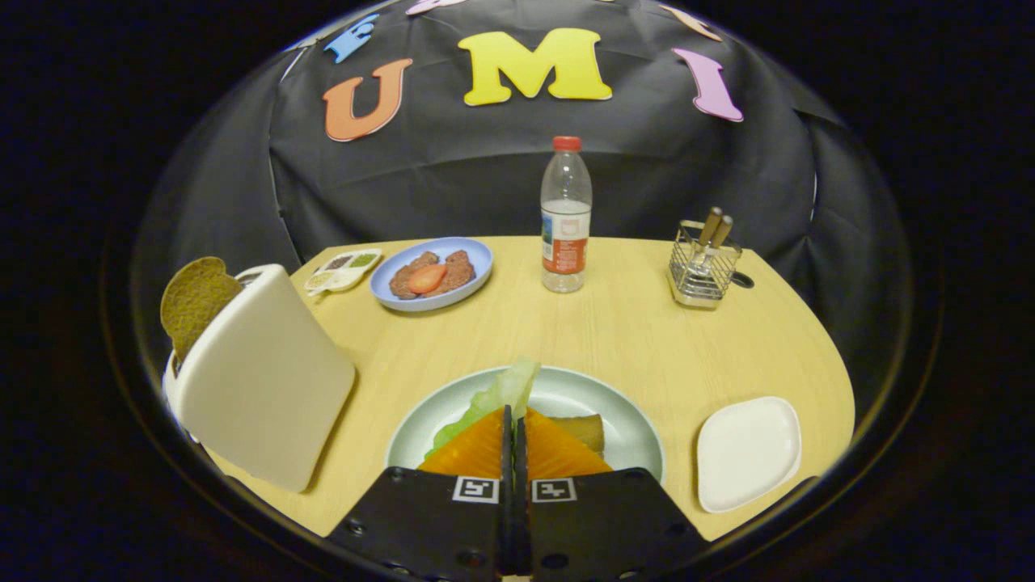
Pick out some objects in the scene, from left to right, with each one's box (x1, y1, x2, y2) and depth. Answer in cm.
1. blue plate: [370, 237, 493, 312]; 44.9 cm
2. light green plate: [386, 366, 665, 483]; 16.3 cm
3. brown meat patty: [389, 251, 439, 299]; 38.9 cm
4. brown meat patty: [421, 250, 475, 297]; 41.4 cm
5. plastic water bottle: [541, 137, 592, 293]; 28.3 cm
6. metal wire basket: [666, 220, 742, 310]; 30.9 cm

